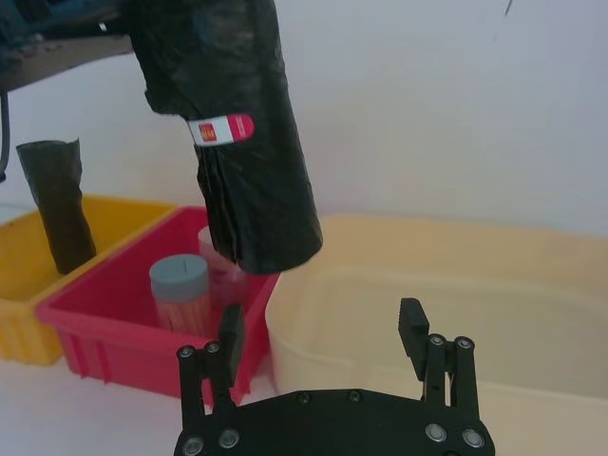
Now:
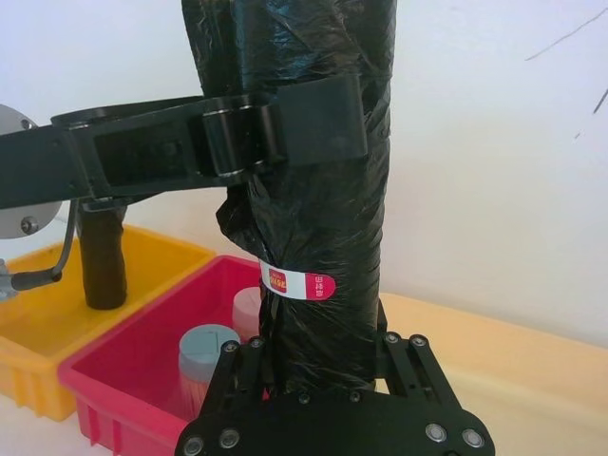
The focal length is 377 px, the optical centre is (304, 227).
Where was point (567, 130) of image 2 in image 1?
[485, 35]
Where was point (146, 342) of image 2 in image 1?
[120, 287]
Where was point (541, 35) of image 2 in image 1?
out of view
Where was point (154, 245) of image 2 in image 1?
[116, 208]
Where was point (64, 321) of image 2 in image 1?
[37, 288]
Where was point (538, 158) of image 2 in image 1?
[463, 66]
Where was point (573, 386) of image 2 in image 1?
[517, 269]
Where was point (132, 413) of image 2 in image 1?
[113, 331]
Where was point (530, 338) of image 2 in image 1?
[477, 233]
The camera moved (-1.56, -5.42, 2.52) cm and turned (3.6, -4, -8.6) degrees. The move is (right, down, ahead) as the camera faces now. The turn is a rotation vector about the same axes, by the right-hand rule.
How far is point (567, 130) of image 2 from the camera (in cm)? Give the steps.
Same point in image 1: (485, 35)
Lens distortion: small
With the camera's turn undone = (485, 35) rotated by (-3.6, 4, 8.6) degrees = (539, 88)
Disparity in y = 88 - 130 = -42 px
Pixels from centre = 88 - 227 = -139 px
Depth = (focal length * move down - pixels from centre * move ahead) / disparity = (377 * (-5.42) - (-139) * 2.52) / (-42) = (-2043.34 - (-350.28)) / (-42) = -1693.06 / (-42) = 40.3 cm
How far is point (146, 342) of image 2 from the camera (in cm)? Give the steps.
Same point in image 1: (120, 287)
Lens distortion: small
With the camera's turn undone = (120, 287) rotated by (-3.6, 4, 8.6) degrees = (142, 283)
Disparity in y = 283 - 342 = -59 px
Pixels from centre = 283 - 227 = 56 px
Depth = (focal length * move down - pixels from centre * move ahead) / disparity = (377 * (-5.42) - 56 * 2.52) / (-59) = (-2043.34 - 141.12) / (-59) = -2184.46 / (-59) = 37.0 cm
